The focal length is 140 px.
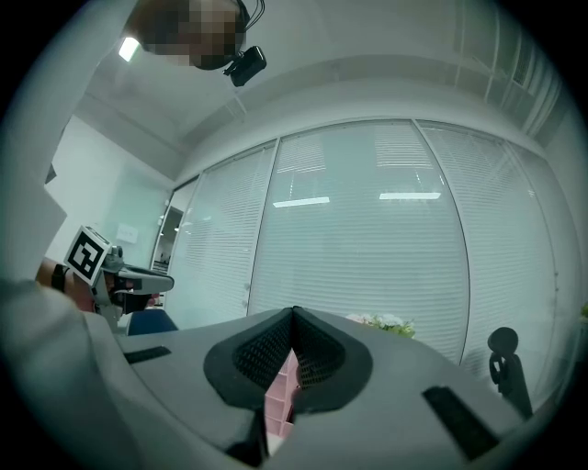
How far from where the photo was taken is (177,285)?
3.198ft

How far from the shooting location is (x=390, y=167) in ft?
2.138

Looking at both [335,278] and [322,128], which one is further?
[322,128]

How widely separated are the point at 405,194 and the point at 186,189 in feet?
7.713

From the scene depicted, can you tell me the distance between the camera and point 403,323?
0.320 m

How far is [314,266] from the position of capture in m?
0.632

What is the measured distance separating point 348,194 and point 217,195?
1.091 meters

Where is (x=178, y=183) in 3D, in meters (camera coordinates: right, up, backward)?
(-1.808, 0.802, -1.716)

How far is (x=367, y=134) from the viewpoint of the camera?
2.575 feet

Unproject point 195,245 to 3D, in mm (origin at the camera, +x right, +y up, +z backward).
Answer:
(-846, -94, -1030)

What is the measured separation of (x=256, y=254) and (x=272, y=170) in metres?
0.621

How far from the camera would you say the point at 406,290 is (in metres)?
0.455

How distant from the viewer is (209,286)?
828mm

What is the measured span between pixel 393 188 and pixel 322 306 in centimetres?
67.8

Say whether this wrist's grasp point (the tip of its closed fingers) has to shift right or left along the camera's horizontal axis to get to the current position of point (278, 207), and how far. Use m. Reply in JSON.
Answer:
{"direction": "left", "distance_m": 0.090}

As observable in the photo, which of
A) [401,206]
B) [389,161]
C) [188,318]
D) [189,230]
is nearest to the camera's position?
[401,206]

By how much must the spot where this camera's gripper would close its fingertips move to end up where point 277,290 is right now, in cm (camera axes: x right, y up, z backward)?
(-8.1, -22.5, -54.9)

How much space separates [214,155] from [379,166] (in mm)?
1817

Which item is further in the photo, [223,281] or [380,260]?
[223,281]

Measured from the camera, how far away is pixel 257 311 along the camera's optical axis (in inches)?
25.60

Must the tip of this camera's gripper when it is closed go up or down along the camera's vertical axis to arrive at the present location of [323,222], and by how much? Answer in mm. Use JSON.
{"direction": "up", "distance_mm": 113}

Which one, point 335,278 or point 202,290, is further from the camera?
point 202,290

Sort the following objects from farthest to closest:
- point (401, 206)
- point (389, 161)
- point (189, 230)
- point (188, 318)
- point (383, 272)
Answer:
1. point (189, 230)
2. point (188, 318)
3. point (389, 161)
4. point (401, 206)
5. point (383, 272)

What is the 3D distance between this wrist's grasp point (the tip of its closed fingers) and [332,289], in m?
0.527

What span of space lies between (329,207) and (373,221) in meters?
0.232

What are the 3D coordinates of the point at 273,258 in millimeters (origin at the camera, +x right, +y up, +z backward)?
(-114, -127, -722)

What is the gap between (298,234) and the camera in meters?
0.717
